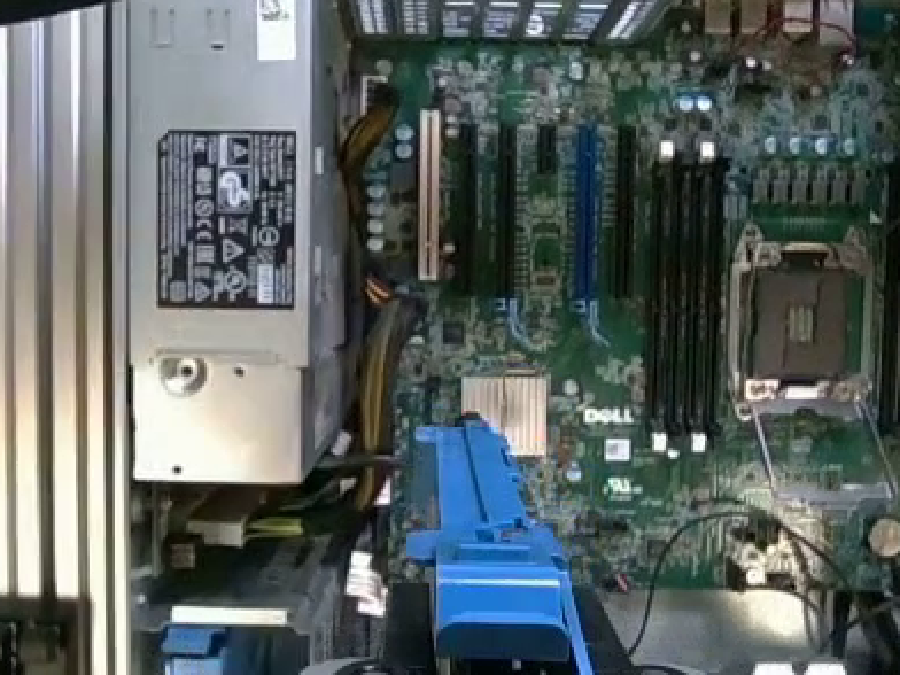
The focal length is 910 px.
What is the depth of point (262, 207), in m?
0.327
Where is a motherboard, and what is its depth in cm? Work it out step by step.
Pixel: (655, 329)
Edges: (667, 27), (672, 584)
Size in pixels = sqrt((672 - 667)^2 + (584 - 27)^2) = 557 px
Physical size: about 29.7 cm
Distance from the camera = focal length * physical size / size in pixels = 910 * 29.7 / 557 = 48.5 cm
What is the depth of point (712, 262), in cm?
47.4
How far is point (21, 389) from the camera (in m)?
0.503
